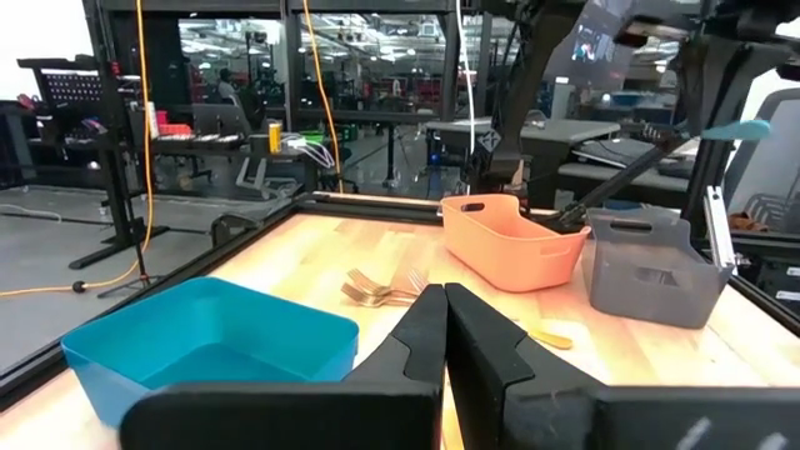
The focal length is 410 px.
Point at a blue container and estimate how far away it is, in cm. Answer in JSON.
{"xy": [213, 331], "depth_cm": 39.4}
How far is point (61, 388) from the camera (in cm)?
33.2
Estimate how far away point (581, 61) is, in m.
1.043
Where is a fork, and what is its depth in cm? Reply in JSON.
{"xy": [370, 300], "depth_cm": 48.4}
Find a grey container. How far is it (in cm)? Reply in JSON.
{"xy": [654, 283], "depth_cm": 46.1}
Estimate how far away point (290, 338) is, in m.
0.353
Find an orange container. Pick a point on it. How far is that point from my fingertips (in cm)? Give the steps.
Where the fingertips would meet: pixel (441, 299), depth ~ 11.0 cm
Orange container: pixel (518, 254), depth ~ 49.6 cm
Ahead = object depth - fingertip depth = 49.6 - 11.0 = 38.6 cm
Right of the fingertips ~ 13.0 cm
Down from the fingertips ~ 1.2 cm
Straight-line distance = sqrt(ahead**2 + right**2 + down**2) = sqrt(38.6**2 + 13.0**2 + 1.2**2) = 40.7 cm
